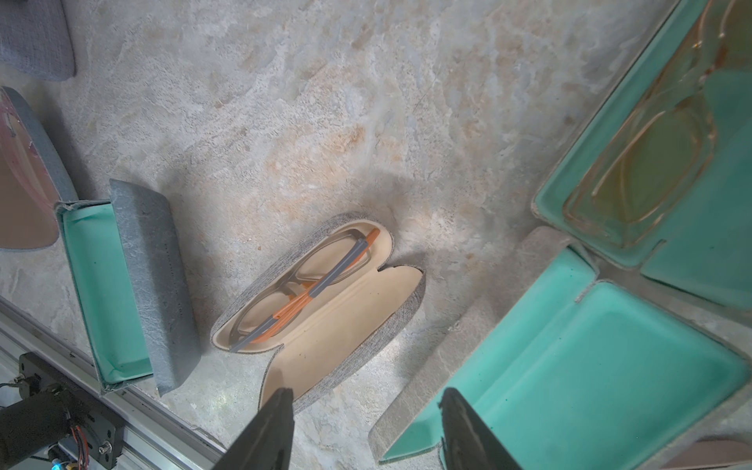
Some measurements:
- end effector to the lid at 648,190 axial: 75 mm
- L/R of the lid at 648,190 w.r.t. gripper: right
- the lid at 648,190 up/down from approach axis (gripper frame): 50 mm up
